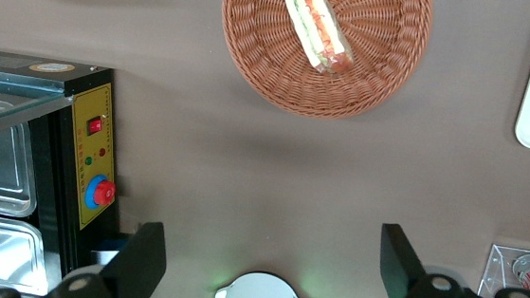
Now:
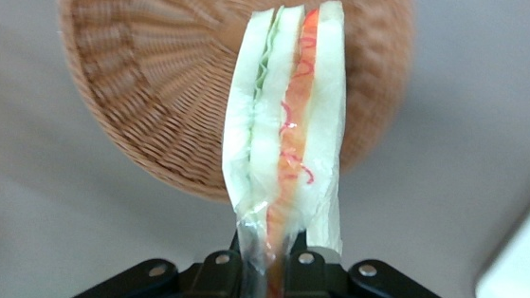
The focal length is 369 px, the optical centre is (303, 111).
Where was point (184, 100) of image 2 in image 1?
[300, 67]
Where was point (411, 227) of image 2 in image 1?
[460, 106]
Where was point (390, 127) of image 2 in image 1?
[429, 46]
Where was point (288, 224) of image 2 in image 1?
moved
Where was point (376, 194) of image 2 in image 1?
[432, 91]
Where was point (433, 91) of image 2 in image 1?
[449, 16]
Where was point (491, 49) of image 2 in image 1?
out of view
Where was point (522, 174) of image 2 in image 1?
[518, 50]
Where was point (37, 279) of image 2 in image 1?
[220, 228]
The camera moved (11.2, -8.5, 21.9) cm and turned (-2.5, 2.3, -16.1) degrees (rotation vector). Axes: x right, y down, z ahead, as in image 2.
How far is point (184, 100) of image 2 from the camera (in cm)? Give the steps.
Same point in image 1: (300, 67)
Lens distortion: small
With the camera's turn undone = (300, 67) rotated by (2.5, -2.3, 16.1) degrees = (300, 50)
Shift in x = 300 − 184 = 116 px
Pixels from centre = 300 − 303 = -3 px
Depth = (focal length × move right − pixels from centre × move ahead) ÷ shift = (369 × 11.2 − (-3) × 21.9) ÷ 116 = (4132.8 − (-65.7)) ÷ 116 = 4198.5 ÷ 116 = 36.2 cm
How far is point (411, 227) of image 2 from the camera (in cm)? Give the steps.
Same point in image 1: (460, 106)
Lens distortion: small
With the camera's turn undone = (460, 106) rotated by (2.5, -2.3, 16.1) degrees = (440, 131)
Shift in y = 131 − 227 = -96 px
Pixels from centre = 131 − 111 = 20 px
Depth = (focal length × move down − pixels from centre × move ahead) ÷ shift = (369 × (-8.5) − 20 × 21.9) ÷ (-96) = (-3136.5 − 438) ÷ (-96) = -3574.5 ÷ (-96) = 37.2 cm
